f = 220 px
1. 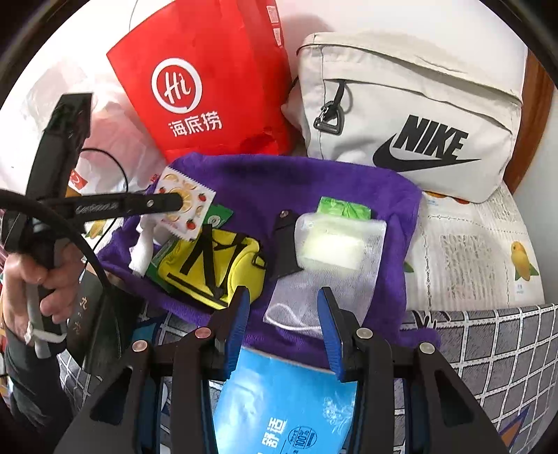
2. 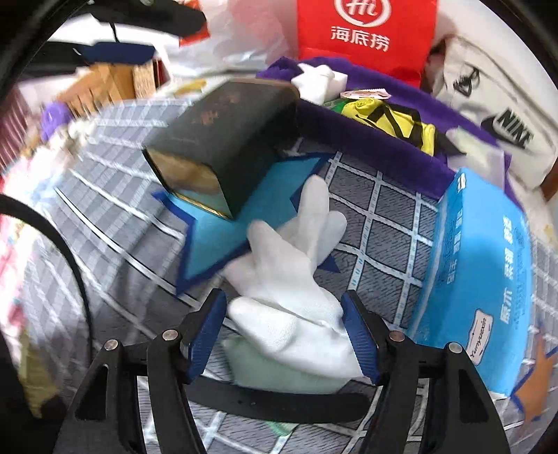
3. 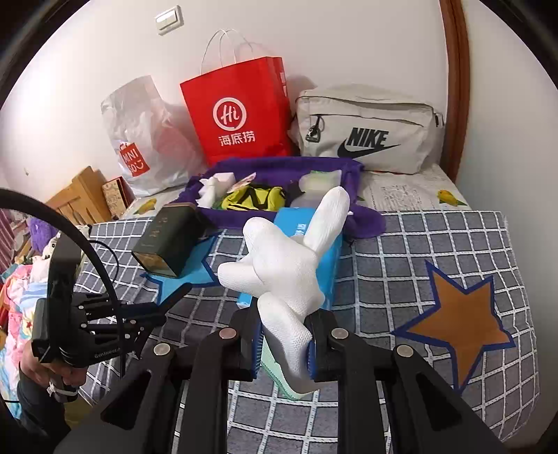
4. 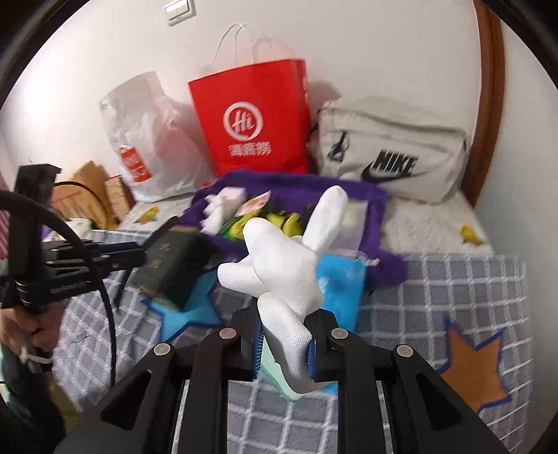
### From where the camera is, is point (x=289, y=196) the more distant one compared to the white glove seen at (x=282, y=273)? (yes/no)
yes

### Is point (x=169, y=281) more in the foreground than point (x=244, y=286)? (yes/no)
no

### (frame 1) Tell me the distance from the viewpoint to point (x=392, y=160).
About 20.9 cm.

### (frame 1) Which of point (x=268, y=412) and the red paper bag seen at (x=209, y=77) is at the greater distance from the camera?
The red paper bag seen at (x=209, y=77), it's more distant.

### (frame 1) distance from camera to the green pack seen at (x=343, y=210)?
It's roughly 20.4 cm from the lens.

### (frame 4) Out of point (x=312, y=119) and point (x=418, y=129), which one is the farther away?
Farther: point (x=312, y=119)

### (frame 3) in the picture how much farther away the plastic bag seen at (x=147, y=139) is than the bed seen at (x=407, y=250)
I'd say 12.5 cm.

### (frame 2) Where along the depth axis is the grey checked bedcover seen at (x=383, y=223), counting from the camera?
Estimated at 15.8 cm.

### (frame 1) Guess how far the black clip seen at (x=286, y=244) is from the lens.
The black clip seen at (x=286, y=244) sits about 20.0 cm away.

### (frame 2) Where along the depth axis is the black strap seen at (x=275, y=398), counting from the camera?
It's about 9.5 cm away.

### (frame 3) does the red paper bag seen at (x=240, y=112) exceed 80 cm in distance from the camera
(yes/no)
no

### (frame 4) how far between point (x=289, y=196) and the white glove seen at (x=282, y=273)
It's about 35.3 cm.

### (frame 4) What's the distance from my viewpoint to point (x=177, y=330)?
It's 26.1 cm away.

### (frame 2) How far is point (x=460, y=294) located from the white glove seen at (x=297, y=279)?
I get 8.9 cm.

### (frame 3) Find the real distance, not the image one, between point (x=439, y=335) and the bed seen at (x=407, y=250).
My estimate is 13.6 cm.

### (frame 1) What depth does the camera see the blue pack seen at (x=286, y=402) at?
I'd estimate 9.9 cm.

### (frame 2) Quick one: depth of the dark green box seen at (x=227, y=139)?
I'd say 11.7 cm.

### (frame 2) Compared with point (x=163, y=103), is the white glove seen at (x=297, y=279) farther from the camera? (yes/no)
no

